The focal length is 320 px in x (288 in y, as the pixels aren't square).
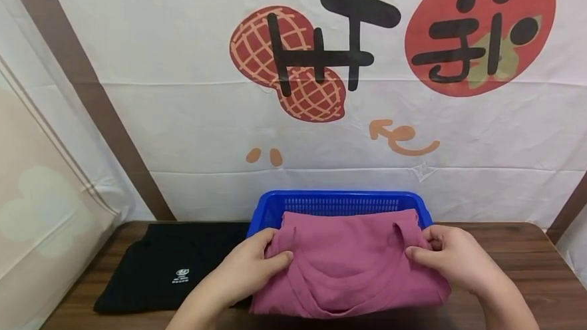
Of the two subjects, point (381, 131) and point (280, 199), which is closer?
point (381, 131)

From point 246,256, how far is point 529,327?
0.353 metres

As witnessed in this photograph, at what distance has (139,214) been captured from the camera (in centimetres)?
80.9

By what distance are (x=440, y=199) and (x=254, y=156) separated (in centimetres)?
42.5

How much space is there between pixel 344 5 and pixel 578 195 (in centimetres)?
68.2

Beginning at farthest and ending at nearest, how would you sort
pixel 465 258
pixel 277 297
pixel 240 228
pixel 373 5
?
pixel 240 228 > pixel 373 5 > pixel 277 297 > pixel 465 258

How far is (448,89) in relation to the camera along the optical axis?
1.789 ft

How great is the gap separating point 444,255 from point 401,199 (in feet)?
1.000

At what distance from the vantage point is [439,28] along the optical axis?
487mm

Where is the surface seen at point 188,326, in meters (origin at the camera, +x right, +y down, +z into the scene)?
(-0.115, 0.197, 0.358)

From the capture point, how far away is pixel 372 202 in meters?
0.705

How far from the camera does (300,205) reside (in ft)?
2.368

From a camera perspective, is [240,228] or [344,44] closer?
[344,44]

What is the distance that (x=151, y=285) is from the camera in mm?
628

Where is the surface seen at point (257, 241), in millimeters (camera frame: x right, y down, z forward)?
(-49, 116, 440)

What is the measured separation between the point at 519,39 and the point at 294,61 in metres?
0.366

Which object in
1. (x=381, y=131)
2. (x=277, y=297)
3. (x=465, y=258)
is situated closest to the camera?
(x=465, y=258)

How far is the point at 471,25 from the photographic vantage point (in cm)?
48.2

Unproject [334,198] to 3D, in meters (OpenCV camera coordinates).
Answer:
(0.092, 0.085, 0.712)

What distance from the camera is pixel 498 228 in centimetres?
70.7

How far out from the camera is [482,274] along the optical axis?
1.141 ft

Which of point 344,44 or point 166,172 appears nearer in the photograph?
point 344,44

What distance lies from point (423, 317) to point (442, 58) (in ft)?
1.680
